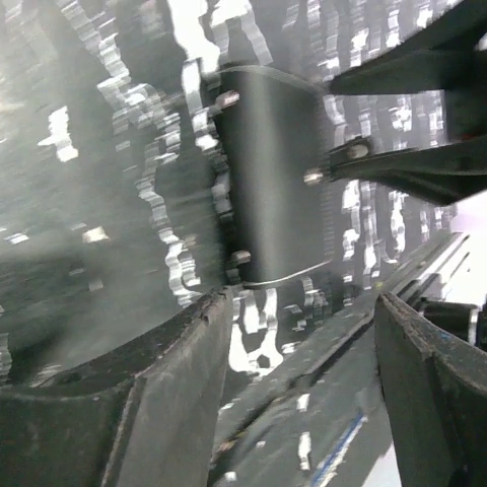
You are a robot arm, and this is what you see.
You're trying to reach the black card holder @ <270, 116>. Move left or right?
A: left
B: right
A
From the camera, how far is the black card holder @ <270, 116>?
A: 10.8 cm
B: 40.2 cm
C: 20.9 cm
C
